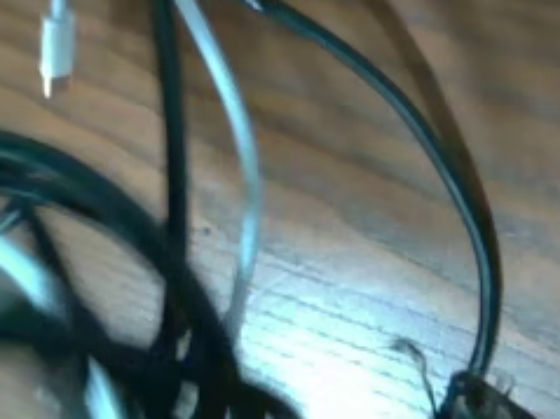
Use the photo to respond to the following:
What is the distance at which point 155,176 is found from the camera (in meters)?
0.235

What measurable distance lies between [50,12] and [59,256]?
8.1 cm

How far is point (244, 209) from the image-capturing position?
0.226 meters

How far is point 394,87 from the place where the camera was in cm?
20.8

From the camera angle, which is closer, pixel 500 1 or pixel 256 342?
pixel 500 1

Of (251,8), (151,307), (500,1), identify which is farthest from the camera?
(151,307)

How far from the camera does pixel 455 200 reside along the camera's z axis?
20.6 centimetres

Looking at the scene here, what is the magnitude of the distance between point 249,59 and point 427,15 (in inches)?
1.99

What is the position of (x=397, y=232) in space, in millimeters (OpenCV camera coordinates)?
(31, 6, 212)

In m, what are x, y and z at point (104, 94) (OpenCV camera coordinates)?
(-0.057, -0.037, 0.238)

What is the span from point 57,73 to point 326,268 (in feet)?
0.355

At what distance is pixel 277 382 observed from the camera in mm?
228

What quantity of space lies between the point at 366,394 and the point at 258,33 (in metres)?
0.107

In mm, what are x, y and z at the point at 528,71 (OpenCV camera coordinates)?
(61, -34, 197)

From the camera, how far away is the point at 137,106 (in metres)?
0.235

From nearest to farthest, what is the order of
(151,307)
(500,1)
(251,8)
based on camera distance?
(500,1) → (251,8) → (151,307)

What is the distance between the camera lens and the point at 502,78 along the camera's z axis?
0.655 ft

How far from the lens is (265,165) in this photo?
0.729 feet

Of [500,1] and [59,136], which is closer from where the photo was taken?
[500,1]

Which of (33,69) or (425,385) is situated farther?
(33,69)

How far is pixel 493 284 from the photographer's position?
0.206m

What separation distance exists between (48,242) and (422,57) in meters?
0.133

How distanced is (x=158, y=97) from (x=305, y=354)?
8.9 cm
